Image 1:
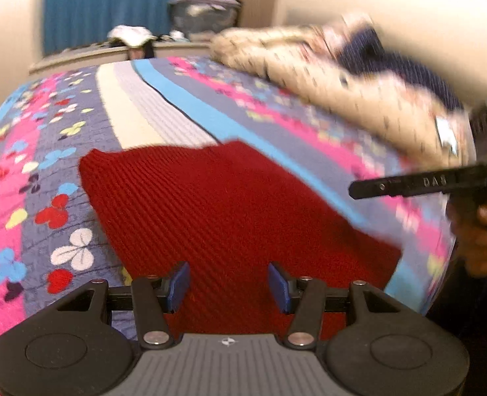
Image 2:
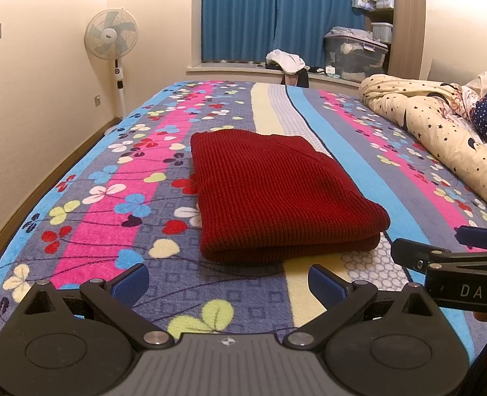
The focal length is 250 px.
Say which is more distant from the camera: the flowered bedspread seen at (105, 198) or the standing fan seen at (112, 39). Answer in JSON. {"estimate": "standing fan"}
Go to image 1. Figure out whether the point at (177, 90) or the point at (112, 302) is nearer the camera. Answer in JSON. {"estimate": "point at (112, 302)"}
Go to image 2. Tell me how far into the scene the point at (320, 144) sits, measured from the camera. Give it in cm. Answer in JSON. {"estimate_cm": 67.0}
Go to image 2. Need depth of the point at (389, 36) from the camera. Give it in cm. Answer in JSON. {"estimate_cm": 168.8}
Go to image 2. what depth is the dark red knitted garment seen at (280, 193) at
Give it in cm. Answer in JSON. {"estimate_cm": 30.9}
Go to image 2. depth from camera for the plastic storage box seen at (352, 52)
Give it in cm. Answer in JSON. {"estimate_cm": 179.9}
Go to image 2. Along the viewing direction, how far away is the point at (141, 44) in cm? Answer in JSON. {"estimate_cm": 164.2}
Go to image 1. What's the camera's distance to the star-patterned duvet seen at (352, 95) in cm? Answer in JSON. {"estimate_cm": 76.3}
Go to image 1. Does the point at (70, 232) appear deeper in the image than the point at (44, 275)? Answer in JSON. {"estimate": true}
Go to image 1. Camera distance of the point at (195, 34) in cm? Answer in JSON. {"estimate_cm": 184.7}
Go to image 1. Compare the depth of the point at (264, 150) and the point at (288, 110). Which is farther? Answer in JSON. {"estimate": "point at (288, 110)"}
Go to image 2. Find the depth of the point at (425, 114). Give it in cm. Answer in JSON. {"estimate_cm": 80.8}
